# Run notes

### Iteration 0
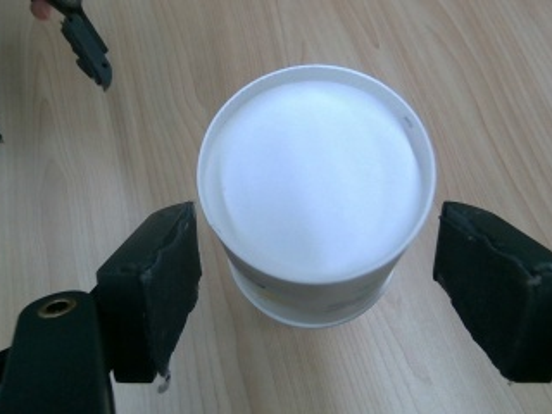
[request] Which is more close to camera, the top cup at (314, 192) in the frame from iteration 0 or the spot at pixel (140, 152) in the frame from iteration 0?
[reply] the top cup at (314, 192) in the frame from iteration 0
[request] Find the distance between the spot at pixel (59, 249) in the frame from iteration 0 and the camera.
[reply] about 28.3 centimetres

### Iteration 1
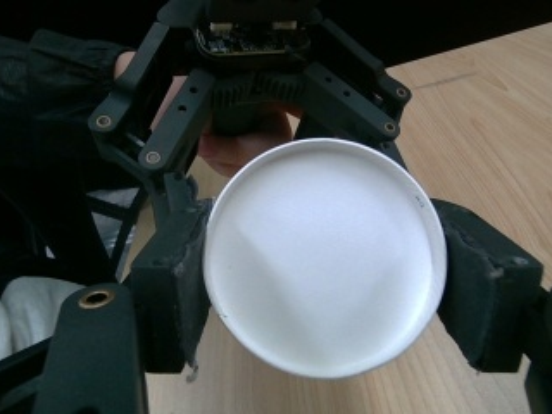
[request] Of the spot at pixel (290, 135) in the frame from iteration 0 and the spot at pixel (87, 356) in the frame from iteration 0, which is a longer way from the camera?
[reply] the spot at pixel (290, 135) in the frame from iteration 0
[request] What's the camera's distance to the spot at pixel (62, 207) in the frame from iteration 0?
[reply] about 29.3 centimetres
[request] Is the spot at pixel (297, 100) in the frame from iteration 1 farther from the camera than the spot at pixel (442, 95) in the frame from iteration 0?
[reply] no
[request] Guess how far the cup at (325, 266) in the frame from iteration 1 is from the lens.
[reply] about 8.1 centimetres
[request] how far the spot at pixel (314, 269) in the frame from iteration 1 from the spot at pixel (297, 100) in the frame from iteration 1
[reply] about 10.6 centimetres
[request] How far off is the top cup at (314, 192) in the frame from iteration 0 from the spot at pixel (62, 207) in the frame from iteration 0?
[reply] about 25.0 centimetres
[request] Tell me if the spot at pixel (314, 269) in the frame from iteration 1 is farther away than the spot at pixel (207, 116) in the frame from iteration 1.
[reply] no
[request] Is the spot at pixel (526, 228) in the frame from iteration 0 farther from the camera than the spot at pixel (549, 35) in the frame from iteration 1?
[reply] no
